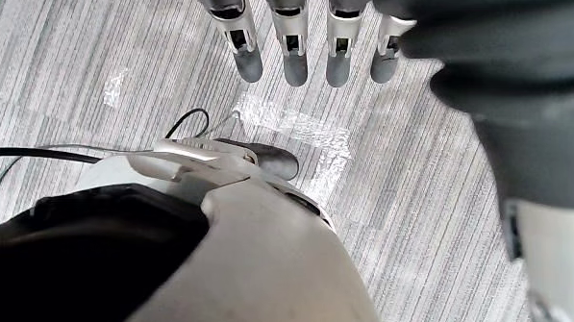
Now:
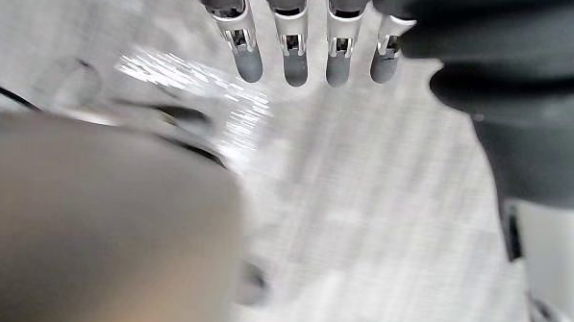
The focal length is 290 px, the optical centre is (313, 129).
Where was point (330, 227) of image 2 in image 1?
[413, 282]
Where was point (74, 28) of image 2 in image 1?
[206, 89]
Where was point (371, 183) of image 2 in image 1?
[458, 240]
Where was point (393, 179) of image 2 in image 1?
[482, 238]
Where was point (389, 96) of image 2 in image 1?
[478, 152]
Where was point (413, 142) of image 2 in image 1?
hidden
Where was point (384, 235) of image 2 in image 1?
[470, 298]
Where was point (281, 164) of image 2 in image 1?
[367, 214]
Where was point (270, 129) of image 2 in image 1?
[359, 179]
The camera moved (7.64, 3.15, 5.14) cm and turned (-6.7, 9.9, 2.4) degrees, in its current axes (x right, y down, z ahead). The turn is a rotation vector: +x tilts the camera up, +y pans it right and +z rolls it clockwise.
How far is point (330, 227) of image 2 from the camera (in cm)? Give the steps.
In image 1: (413, 282)
Lens distortion: small
With the camera's turn undone = (413, 282) rotated by (6.7, -9.9, -2.4) degrees = (361, 233)
Shift in x = 361 - 330 = 31 px
Pixels from centre = 361 - 313 = 48 px
Depth = (focal length * move right - pixels from centre * move ahead) / shift = (290 * 7.64 - 48 * 5.14) / 31 = (2215.6 - 246.72) / 31 = 1968.88 / 31 = 63.5 cm
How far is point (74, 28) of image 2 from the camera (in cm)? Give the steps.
In image 1: (206, 89)
Lens distortion: small
With the camera's turn undone = (206, 89) rotated by (6.7, -9.9, -2.4) degrees = (138, 55)
Shift in x = 138 - 74 = 64 px
Pixels from centre = 138 - 313 = -175 px
Depth = (focal length * move right - pixels from centre * move ahead) / shift = (290 * 7.64 - (-175) * 5.14) / 64 = (2215.6 - (-899.5)) / 64 = 3115.1 / 64 = 48.7 cm
